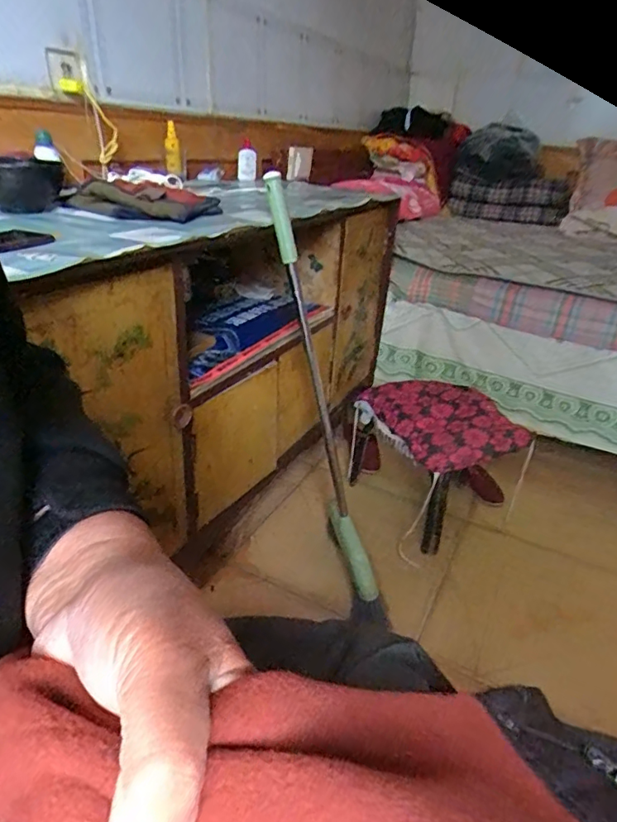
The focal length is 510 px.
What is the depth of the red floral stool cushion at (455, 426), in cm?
132.5
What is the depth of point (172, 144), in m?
1.31
